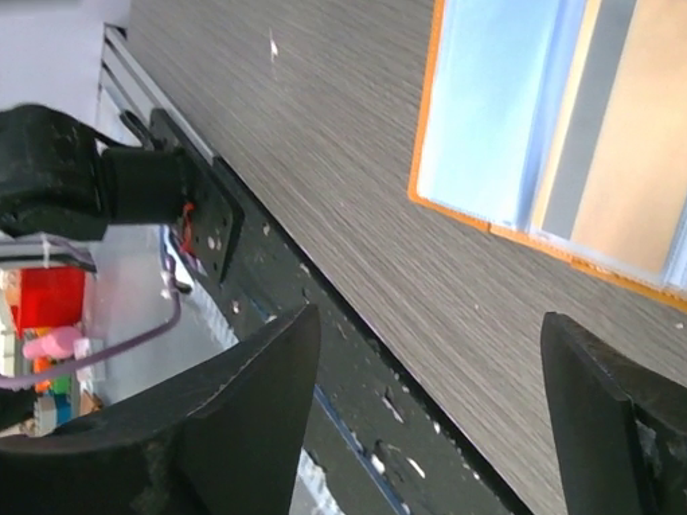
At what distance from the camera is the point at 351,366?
34.3 centimetres

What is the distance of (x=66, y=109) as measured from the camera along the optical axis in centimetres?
75.0

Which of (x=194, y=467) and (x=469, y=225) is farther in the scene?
(x=469, y=225)

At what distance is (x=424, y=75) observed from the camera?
27.0 centimetres

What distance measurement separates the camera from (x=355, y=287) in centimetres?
33.5

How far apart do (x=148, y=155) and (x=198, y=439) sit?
43.7cm

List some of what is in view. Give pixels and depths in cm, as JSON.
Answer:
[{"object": "tan credit card", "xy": [650, 135], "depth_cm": 17.3}]

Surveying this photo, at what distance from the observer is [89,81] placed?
2.438 ft

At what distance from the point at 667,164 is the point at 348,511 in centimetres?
27.1

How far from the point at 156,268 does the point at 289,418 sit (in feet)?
1.692

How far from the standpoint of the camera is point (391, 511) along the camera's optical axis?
0.312m

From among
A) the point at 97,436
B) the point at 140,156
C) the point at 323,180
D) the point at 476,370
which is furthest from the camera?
the point at 140,156

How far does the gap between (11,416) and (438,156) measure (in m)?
1.617

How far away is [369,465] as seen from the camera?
1.081 ft

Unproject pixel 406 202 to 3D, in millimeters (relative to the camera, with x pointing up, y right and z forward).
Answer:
(28, 33, 293)

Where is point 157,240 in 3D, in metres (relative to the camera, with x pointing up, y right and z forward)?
(0.017, -0.177, 0.603)

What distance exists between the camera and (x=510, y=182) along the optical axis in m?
0.224

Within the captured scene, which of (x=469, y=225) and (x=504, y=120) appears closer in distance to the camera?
(x=504, y=120)
